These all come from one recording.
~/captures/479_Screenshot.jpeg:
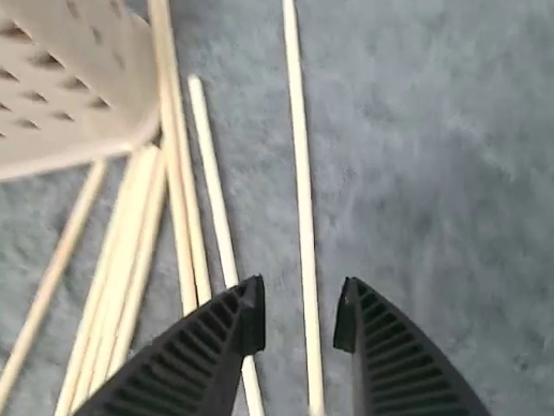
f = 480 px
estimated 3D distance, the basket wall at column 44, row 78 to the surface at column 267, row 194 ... 3.8 inches
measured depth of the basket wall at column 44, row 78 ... 7.0 inches
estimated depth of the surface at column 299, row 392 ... 7.8 inches
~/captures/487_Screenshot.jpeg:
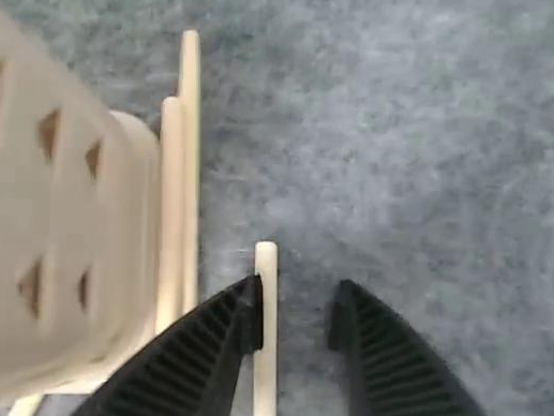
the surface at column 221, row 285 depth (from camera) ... 5.1 inches
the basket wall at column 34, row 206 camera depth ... 3.2 inches
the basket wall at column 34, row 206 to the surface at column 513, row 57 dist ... 4.7 inches
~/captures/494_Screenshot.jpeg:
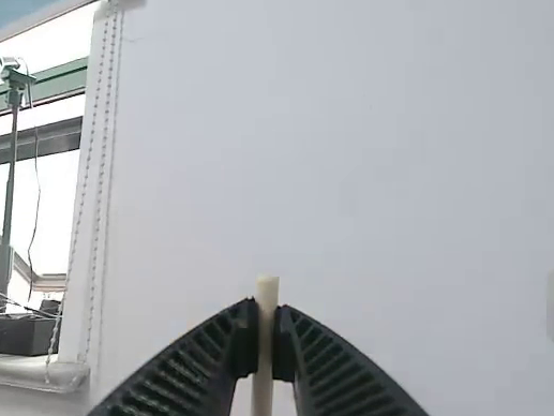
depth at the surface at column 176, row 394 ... 3.5 inches
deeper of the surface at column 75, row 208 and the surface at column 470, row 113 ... the surface at column 75, row 208
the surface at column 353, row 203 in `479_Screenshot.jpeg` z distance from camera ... 8.3 inches
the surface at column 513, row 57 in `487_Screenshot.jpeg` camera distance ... 5.1 inches
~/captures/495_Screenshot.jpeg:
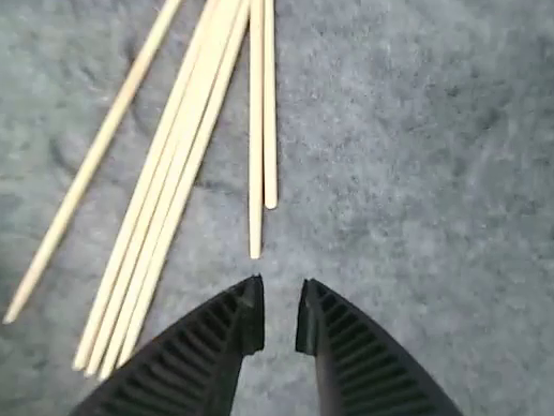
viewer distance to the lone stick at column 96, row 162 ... 9.3 inches
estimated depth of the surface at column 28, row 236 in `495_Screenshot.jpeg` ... 9.7 inches
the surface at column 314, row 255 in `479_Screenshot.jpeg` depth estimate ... 8.3 inches
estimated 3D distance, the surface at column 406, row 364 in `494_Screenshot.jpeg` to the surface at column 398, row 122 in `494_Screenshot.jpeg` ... 8.8 inches
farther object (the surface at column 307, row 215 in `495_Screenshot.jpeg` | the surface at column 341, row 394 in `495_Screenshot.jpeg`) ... the surface at column 307, row 215 in `495_Screenshot.jpeg`
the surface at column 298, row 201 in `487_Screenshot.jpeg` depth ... 5.1 inches
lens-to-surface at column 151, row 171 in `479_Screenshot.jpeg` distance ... 9.0 inches
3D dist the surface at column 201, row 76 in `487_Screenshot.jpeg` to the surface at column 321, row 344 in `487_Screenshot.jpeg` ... 3.2 inches
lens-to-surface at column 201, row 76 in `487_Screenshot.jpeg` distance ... 5.5 inches
